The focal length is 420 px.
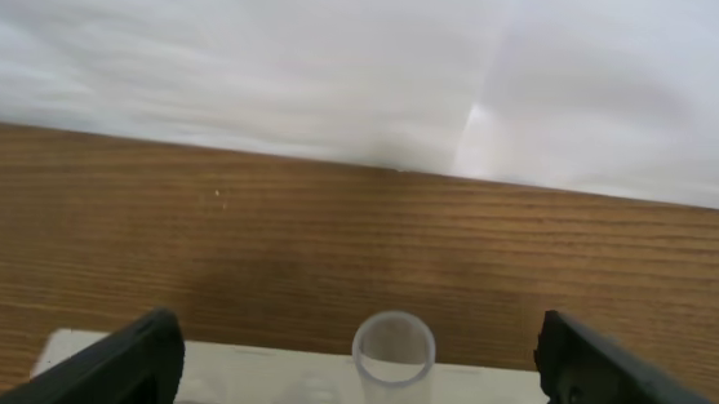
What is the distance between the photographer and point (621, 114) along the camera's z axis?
228mm

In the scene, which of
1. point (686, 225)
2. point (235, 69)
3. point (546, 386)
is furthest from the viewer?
point (686, 225)

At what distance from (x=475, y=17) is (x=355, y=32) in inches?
2.28

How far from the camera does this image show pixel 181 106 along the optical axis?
271mm

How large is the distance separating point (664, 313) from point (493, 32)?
178mm

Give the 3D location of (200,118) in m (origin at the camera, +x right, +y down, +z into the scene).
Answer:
(-0.104, -0.055, 0.278)

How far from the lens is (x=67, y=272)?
0.234 m

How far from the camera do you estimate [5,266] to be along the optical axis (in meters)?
0.235

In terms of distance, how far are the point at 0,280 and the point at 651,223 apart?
1.265ft

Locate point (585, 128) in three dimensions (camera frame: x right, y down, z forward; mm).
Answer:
(128, -42, 238)

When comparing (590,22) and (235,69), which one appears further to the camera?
(235,69)

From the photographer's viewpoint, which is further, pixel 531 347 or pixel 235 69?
pixel 235 69

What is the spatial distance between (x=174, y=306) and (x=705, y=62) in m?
0.290

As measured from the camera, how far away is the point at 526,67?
0.213 meters

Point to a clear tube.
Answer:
[394,355]

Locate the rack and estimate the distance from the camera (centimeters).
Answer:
[270,390], 19.9 centimeters

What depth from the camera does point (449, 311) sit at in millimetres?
226

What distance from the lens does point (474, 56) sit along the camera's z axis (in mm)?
213

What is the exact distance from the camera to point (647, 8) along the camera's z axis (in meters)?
0.182
